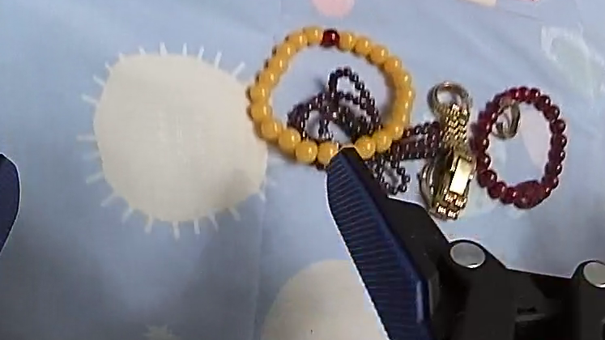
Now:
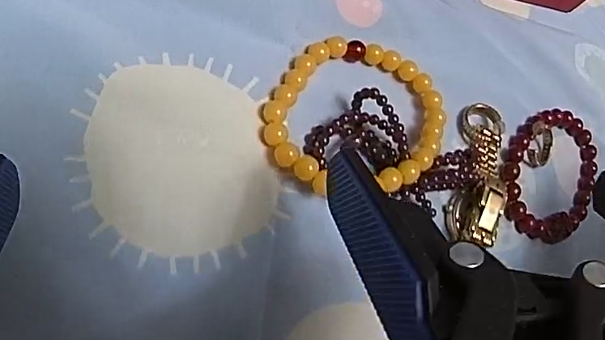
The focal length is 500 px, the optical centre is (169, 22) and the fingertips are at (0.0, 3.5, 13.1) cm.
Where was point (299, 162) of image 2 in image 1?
[282, 134]
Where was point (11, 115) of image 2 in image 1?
[29, 103]
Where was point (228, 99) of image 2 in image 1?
[218, 83]
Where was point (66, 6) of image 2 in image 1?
[74, 6]
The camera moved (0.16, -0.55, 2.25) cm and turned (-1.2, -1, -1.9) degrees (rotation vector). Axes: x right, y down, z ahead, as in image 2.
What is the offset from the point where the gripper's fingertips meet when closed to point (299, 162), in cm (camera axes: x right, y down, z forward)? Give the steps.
Same point in image 1: (282, 134)
Lens distortion: small
With the camera's turn undone = (282, 134) rotated by (1.2, 1, 1.9) degrees = (287, 127)
Shift in y = 127 − 162 = -35 px
Pixels from centre = 127 − 22 = 105 px
Depth = (focal length × move down − pixels from centre × move ahead) ÷ shift = (500 × (-0.55) − 105 × 2.25) ÷ (-35) = (-275 − 236.25) ÷ (-35) = -511.25 ÷ (-35) = 14.6 cm
Right of the camera ≈ 4.0 cm
Down from the camera ≈ 4.3 cm
From the fingertips = (right, down, depth) − fingertips = (4.0, 4.3, 14.6) − (0.0, 3.5, 13.1) = (4.0, 0.8, 1.5) cm
Between the fingers? maybe
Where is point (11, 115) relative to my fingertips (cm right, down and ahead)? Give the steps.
Same point in image 1: (29, 103)
Lens distortion: small
With the camera's turn undone = (29, 103) rotated by (1.2, 1, 1.9) degrees = (36, 87)
Shift in y = 87 − 115 = -28 px
Pixels from centre = 87 − 22 = 65 px
Depth = (focal length × move down − pixels from centre × move ahead) ÷ shift = (500 × (-0.55) − 65 × 2.25) ÷ (-28) = (-275 − 146.25) ÷ (-28) = -421.25 ÷ (-28) = 15.0 cm
Right of the camera ≈ -5.0 cm
Down from the camera ≈ 2.9 cm
From the fingertips = (right, down, depth) − fingertips = (-5.0, 2.9, 15.0) − (0.0, 3.5, 13.1) = (-5.0, -0.6, 1.9) cm
Between the fingers? no
